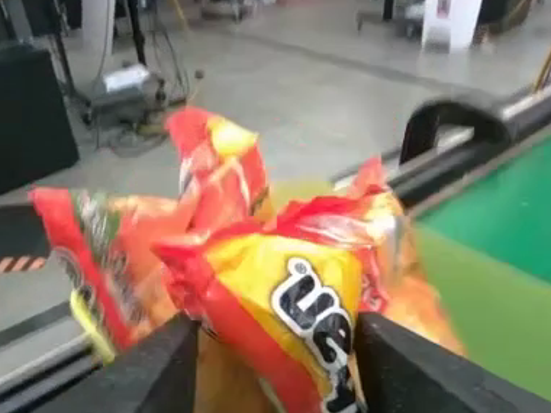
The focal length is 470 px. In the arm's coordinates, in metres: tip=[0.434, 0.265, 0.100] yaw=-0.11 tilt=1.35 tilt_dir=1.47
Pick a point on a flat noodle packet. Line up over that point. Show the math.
Flat noodle packet: at (311, 332)
Spot straight below the gripper: (278, 331)
Offset right in the picture: about 0.005 m
Offset up in the picture: about -0.012 m
Picture right, in the arm's axes = (cos(yaw), sin(yaw)) = (cos(-0.11), sin(-0.11)) = (0.994, -0.110)
Picture up, in the arm's axes = (-sin(yaw), cos(yaw)) = (0.110, 0.994)
Move = offset right * picture right + offset up * picture up = 0.005 * (0.994, -0.110) + (-0.012) * (0.110, 0.994) = (0.004, -0.012) m
Target = tip + move = (0.434, 0.265) + (0.004, -0.012) = (0.438, 0.253) m
Length of the move = sqrt(0.004^2 + (-0.012)^2) = 0.013 m
Lined up to begin with (within 0.02 m)? 0.013 < 0.02, so yes
